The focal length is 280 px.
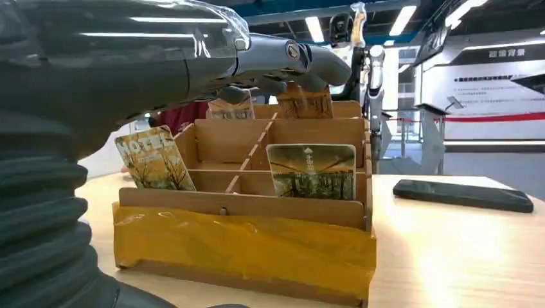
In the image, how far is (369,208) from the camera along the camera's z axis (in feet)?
0.520

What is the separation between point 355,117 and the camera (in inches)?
10.53

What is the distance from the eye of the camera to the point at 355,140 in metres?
0.270
